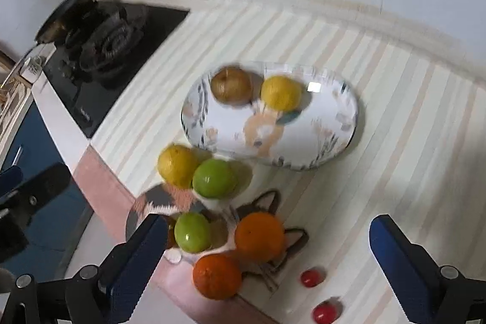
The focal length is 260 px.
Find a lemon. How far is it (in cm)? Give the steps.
Pixel: (280, 93)
Endpoints: (261, 89), (300, 96)
Size in the image = sqrt((300 - 261)^2 + (96 - 89)^2) = 40 px
Physical size ≈ 5.5 cm
Depth = focal length * physical size / size in the image = 260 * 5.5 / 40 = 35.8 cm
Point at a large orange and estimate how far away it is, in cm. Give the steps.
Pixel: (258, 235)
Endpoints: (234, 237), (283, 237)
Size in the image = 283 - 234 = 49 px
Physical size ≈ 5.9 cm
Depth = focal length * physical size / size in the image = 260 * 5.9 / 49 = 31.3 cm
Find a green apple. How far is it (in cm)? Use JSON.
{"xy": [192, 227], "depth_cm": 32.0}
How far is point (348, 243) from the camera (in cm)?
30.7
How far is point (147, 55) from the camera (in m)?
0.55
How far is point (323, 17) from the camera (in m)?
0.46
